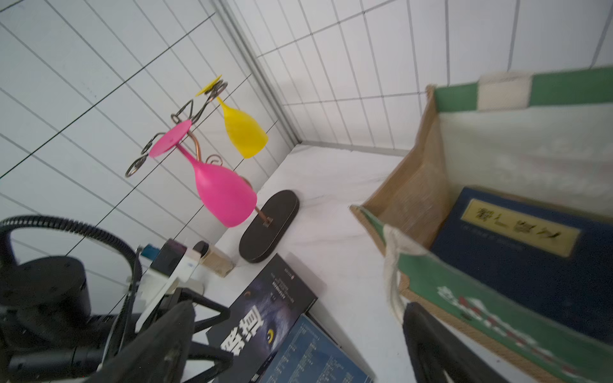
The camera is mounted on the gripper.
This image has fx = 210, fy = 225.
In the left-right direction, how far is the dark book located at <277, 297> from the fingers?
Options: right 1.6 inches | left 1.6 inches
left 1.6 inches
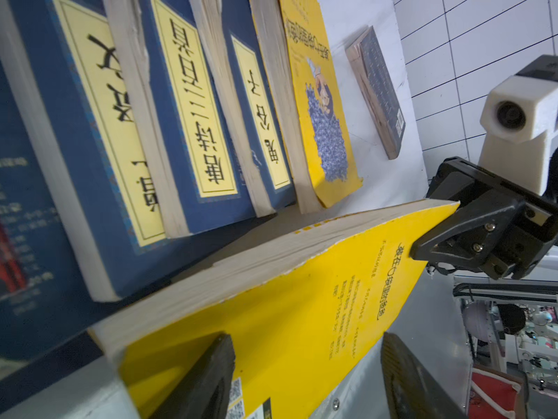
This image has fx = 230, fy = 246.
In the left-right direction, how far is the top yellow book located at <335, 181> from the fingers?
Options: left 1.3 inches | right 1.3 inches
right 1.3 inches
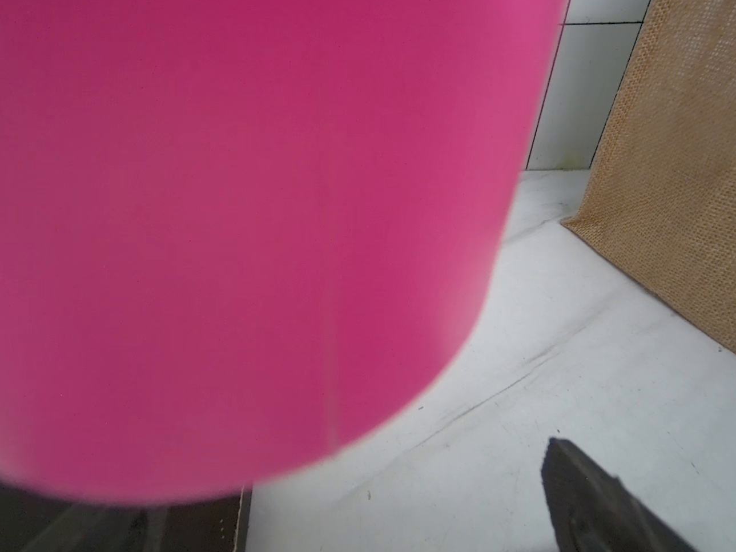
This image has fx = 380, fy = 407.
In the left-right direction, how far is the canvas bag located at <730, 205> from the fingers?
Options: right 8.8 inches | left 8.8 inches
right 8.8 inches
